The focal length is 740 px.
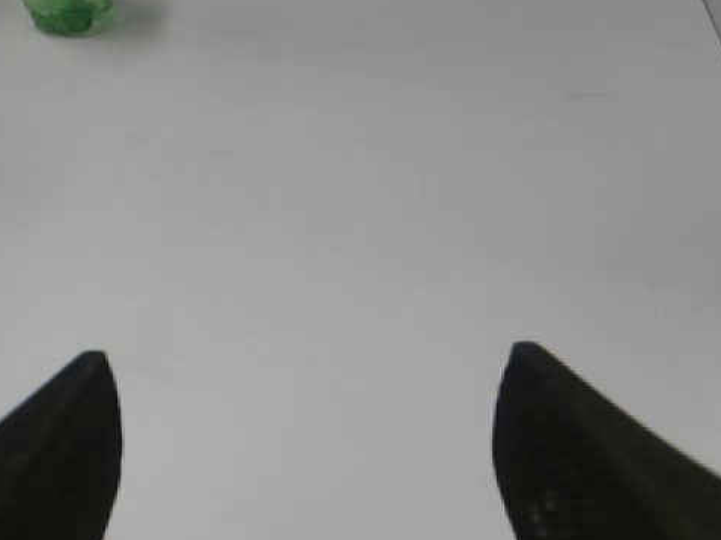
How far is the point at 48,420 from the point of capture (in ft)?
0.303

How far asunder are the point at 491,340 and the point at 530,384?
0.283 metres

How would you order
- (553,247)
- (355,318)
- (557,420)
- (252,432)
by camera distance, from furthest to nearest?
(553,247), (355,318), (252,432), (557,420)

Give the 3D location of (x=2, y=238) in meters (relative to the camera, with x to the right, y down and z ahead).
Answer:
(-0.196, -0.017, 0.396)

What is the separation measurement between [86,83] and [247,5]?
13.5 cm

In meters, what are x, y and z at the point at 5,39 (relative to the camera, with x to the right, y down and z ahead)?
(-0.240, -0.156, 0.489)

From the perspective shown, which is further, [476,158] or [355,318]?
[476,158]

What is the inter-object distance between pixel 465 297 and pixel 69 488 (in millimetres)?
320

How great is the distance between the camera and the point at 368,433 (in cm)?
35.0

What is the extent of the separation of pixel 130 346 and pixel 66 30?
10.00 inches

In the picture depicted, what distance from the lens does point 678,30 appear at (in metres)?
0.558

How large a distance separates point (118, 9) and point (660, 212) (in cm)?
38.7

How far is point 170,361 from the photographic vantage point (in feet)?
1.188

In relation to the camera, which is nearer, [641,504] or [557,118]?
[641,504]

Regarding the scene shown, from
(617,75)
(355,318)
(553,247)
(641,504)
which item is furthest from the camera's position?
(617,75)

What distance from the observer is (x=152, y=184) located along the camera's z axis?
16.85 inches

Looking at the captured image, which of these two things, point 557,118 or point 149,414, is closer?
point 149,414

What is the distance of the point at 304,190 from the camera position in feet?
1.431

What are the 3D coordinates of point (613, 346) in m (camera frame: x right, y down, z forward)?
(0.130, 0.040, 0.392)

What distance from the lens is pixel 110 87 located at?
18.58 inches

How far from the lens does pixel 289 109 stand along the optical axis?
1.559 ft

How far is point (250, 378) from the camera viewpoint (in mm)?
361

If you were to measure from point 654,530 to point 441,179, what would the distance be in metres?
0.384
